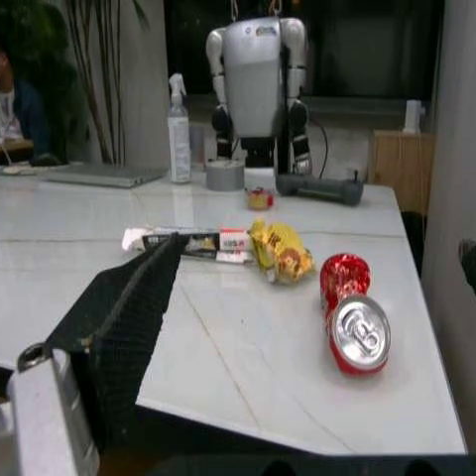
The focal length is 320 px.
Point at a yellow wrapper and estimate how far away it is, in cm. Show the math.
Location: (284, 258)
Edge pixels: (258, 220), (297, 279)
Size in pixels = sqrt((297 - 258)**2 + (279 - 220)**2) = 71 px
Actual size ~ 9.7 cm
Distance = focal length * actual size / size in pixels = 320 * 9.7 / 71 = 43.7 cm
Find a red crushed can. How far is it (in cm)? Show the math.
Location: (357, 322)
Edge pixels: (343, 254), (366, 373)
Size in pixels = sqrt((366 - 343)**2 + (373 - 254)**2) = 121 px
Actual size ~ 11.2 cm
Distance = focal length * actual size / size in pixels = 320 * 11.2 / 121 = 29.6 cm
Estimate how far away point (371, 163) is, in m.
2.28
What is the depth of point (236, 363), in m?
0.30
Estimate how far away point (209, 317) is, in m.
0.36
